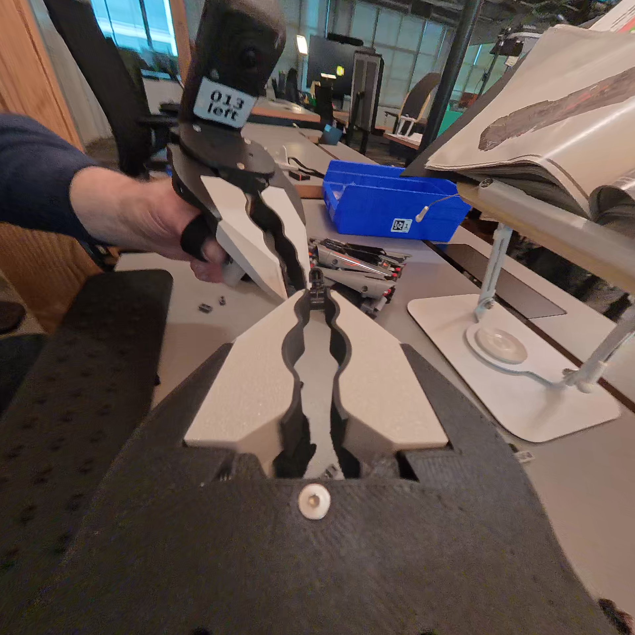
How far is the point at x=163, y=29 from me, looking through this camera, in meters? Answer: 4.354 meters
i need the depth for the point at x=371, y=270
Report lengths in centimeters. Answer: 34.1 centimeters
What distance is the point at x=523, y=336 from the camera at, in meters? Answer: 0.375 meters
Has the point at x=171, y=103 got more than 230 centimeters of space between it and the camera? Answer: no
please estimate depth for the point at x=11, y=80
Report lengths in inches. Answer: 16.0 inches
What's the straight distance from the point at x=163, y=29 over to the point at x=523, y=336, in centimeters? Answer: 678.8 centimeters
